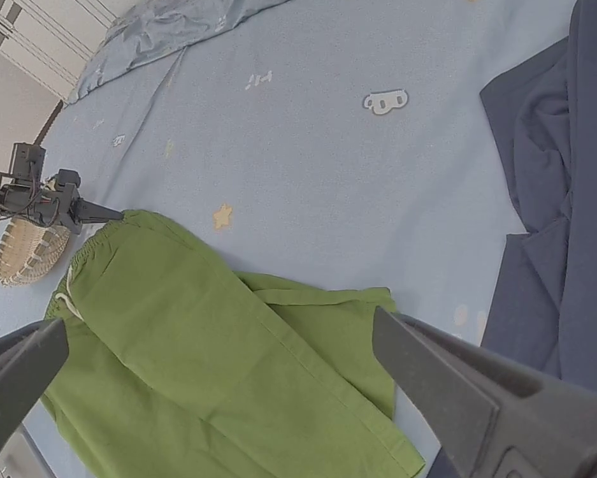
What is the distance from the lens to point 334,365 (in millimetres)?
277

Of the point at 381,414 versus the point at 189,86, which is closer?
the point at 381,414

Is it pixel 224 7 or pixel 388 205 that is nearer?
pixel 388 205

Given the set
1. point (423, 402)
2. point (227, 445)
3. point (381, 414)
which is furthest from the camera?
point (227, 445)

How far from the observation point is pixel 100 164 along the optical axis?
2.144 ft

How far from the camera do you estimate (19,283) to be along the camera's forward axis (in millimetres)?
512

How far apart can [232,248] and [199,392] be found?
15.9 cm

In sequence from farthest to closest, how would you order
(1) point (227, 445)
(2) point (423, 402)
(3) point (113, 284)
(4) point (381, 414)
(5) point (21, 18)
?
1. (5) point (21, 18)
2. (3) point (113, 284)
3. (1) point (227, 445)
4. (4) point (381, 414)
5. (2) point (423, 402)

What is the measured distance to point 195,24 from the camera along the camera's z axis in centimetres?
65.9

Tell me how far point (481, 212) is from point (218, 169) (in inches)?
12.89

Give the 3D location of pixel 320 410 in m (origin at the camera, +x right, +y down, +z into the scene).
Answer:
(0.022, 0.133, 0.258)

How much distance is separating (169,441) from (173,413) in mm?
29

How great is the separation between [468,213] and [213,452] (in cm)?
30.4

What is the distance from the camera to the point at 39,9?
112.4 centimetres

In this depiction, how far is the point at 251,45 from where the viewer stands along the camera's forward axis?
1.779ft

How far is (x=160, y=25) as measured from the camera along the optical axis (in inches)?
28.65

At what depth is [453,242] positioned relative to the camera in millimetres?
275

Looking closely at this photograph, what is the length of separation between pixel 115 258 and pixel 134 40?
2.540ft

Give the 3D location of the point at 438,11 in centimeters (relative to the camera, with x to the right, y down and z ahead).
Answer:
(19.8, -27.4, 35.8)

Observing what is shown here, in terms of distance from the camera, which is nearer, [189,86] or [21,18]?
[189,86]

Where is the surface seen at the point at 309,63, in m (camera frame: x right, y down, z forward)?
(0.025, -0.251, 0.443)

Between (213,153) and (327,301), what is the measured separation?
0.293 metres

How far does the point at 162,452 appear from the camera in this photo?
0.295 m
